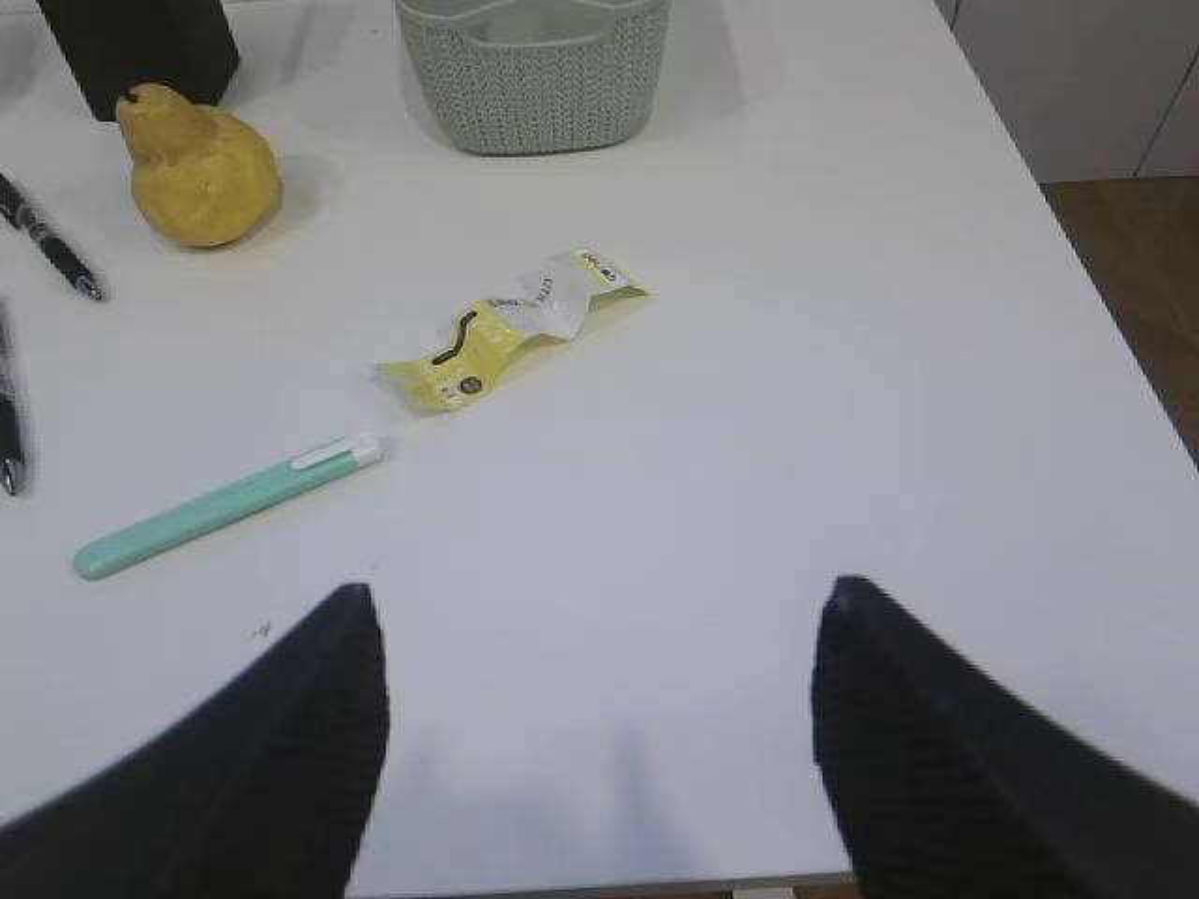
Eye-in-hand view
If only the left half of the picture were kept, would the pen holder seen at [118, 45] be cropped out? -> no
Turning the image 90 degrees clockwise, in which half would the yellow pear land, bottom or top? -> top
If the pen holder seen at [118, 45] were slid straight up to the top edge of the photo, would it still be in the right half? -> no
